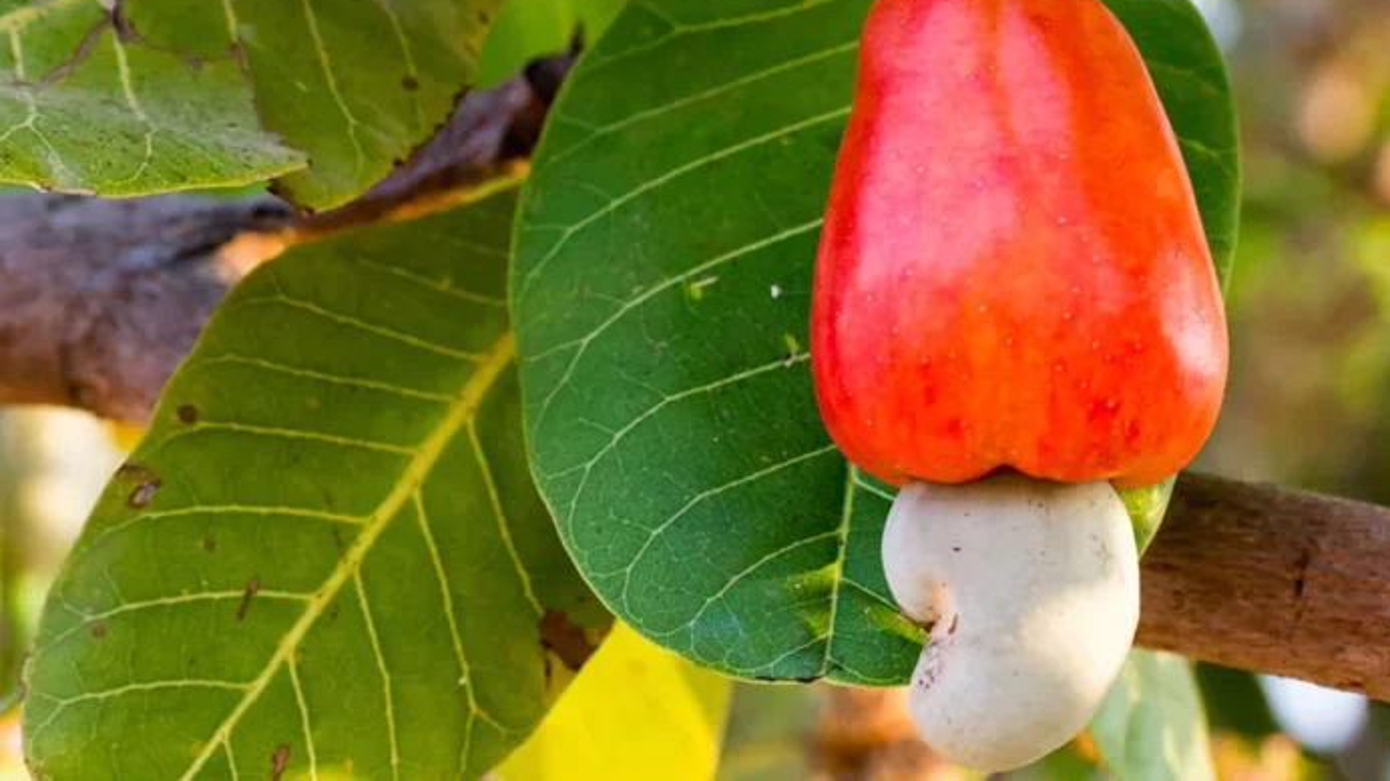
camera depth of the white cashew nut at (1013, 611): 31.5 cm
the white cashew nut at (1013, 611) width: 2.8 cm
